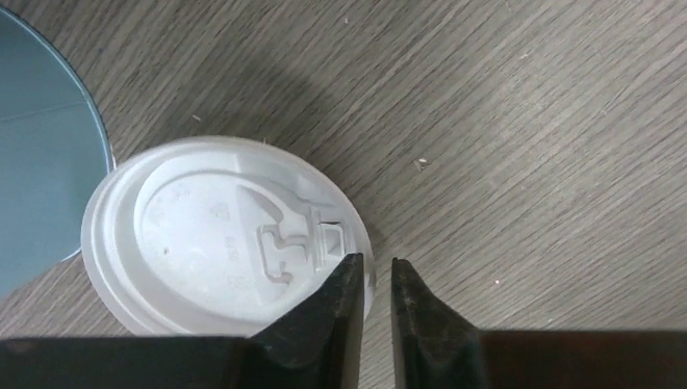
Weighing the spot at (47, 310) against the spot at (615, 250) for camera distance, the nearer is the spot at (615, 250).
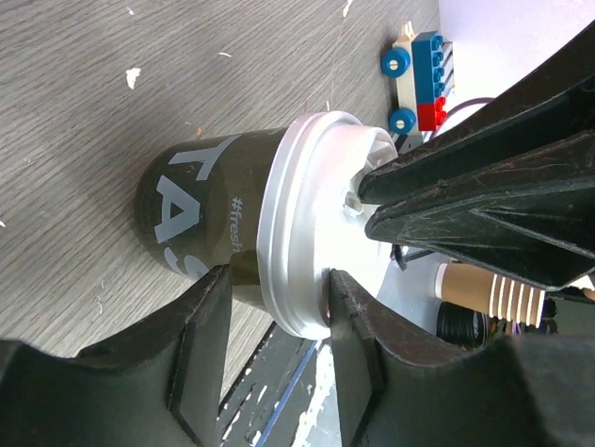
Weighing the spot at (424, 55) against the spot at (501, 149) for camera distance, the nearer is the spot at (501, 149).
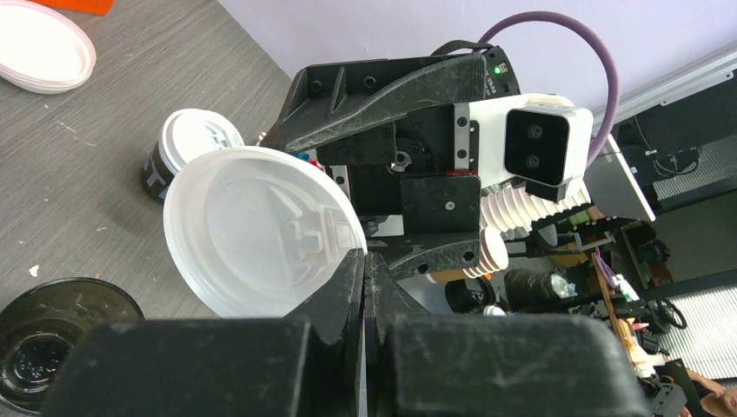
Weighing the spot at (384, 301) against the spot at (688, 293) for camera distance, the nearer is the spot at (384, 301).
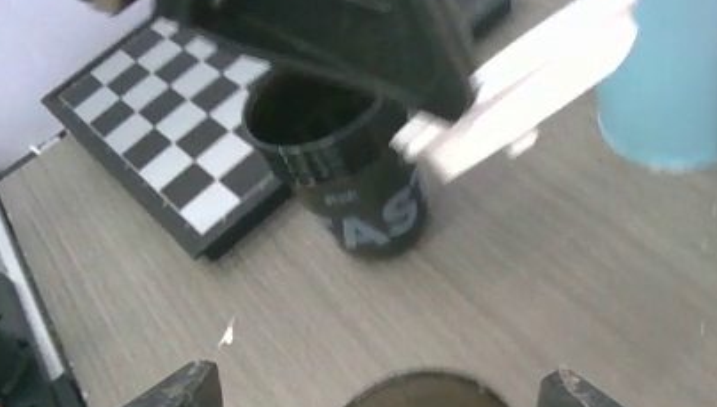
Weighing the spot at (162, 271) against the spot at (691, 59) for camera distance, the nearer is the spot at (691, 59).
